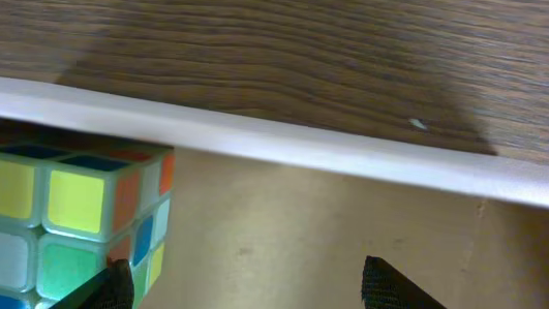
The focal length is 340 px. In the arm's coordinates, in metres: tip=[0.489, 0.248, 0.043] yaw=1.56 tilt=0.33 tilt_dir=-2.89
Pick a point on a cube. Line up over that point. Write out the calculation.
Cube: pixel (4, 243)
Going straight down, the gripper lands at: (248, 225)
Gap right in the image ≈ -0.069 m
Gap up in the image ≈ 0.008 m (as if seen from straight overhead; perspective puts the point's pixel below the landing spot)
Image right, in the arm's axes = (cos(yaw), sin(yaw)) = (cos(1.56), sin(1.56)) = (0.011, 1.000)
Image up, in the arm's axes = (-sin(yaw), cos(yaw)) = (-1.000, 0.011)
Move = gap right * image right + gap up * image up = -0.069 * (0.011, 1.000) + 0.008 * (-1.000, 0.011) = (-0.009, -0.069) m
New position = tip + move = (0.489, 0.248) + (-0.009, -0.069) = (0.480, 0.179) m
Distance to move = sqrt((-0.009)^2 + (-0.069)^2) = 0.070 m
Lined up before the move (within 0.02 m)? 0.070 >= 0.02, so no
